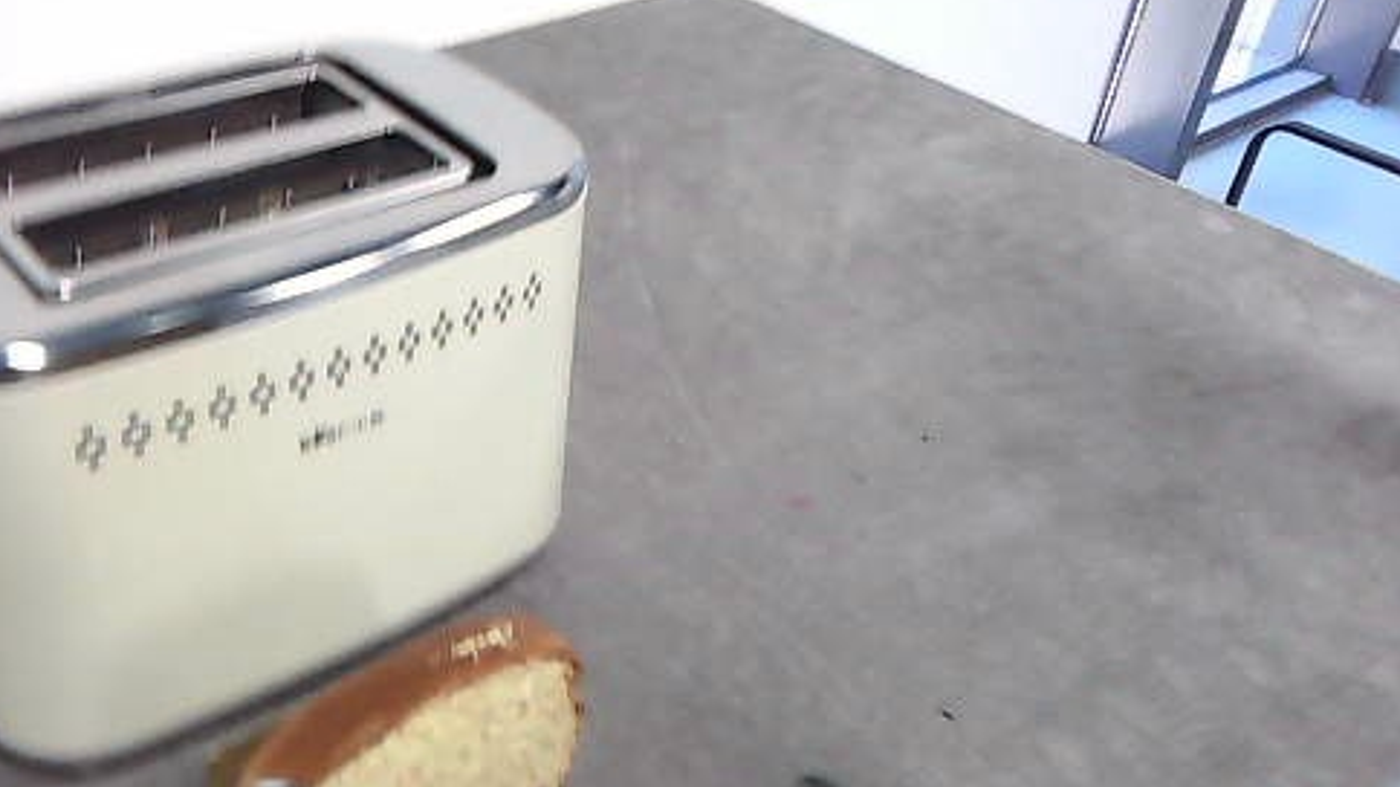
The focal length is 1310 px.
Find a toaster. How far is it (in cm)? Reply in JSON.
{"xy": [195, 357], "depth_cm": 37.6}
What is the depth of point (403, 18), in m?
0.938
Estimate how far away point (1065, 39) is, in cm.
148.8
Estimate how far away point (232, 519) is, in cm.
41.9
